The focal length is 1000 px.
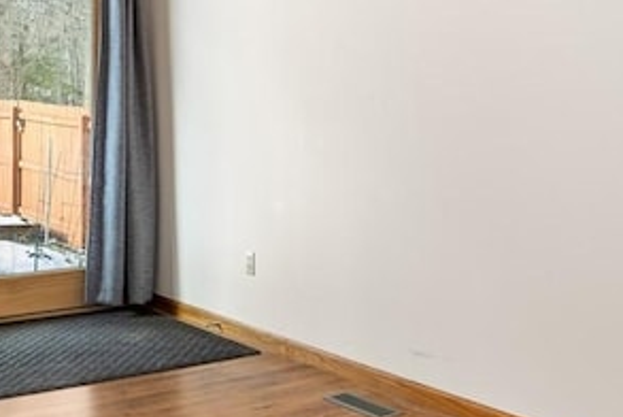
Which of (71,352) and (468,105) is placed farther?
(71,352)

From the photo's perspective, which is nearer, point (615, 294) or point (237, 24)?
point (615, 294)

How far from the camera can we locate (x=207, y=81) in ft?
18.5

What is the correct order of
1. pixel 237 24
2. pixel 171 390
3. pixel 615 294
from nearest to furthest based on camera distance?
pixel 615 294
pixel 171 390
pixel 237 24

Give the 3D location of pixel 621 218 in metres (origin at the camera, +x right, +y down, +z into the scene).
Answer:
(1.06, 0.02, 3.64)

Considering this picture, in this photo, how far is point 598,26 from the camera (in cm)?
364

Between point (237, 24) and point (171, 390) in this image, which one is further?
point (237, 24)

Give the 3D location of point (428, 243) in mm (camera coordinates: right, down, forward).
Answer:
(484, 142, 4349)

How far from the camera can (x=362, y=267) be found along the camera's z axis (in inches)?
185

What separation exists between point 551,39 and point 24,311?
344 centimetres

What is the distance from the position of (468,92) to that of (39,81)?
9.01 ft

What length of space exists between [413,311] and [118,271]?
6.96 feet

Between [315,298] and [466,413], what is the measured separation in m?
1.02

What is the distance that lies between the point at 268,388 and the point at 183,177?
67.9 inches

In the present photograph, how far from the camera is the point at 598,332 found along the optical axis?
377 centimetres

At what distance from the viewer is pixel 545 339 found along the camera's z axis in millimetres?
3947

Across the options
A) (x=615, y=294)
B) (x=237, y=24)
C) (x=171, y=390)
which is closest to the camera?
(x=615, y=294)

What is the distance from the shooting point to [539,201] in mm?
3904

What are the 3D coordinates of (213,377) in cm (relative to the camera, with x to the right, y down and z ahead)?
(-46, 78, 475)

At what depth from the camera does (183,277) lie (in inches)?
234

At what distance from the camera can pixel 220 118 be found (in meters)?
5.57

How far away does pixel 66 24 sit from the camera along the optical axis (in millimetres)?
5795

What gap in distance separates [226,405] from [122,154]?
1944 millimetres
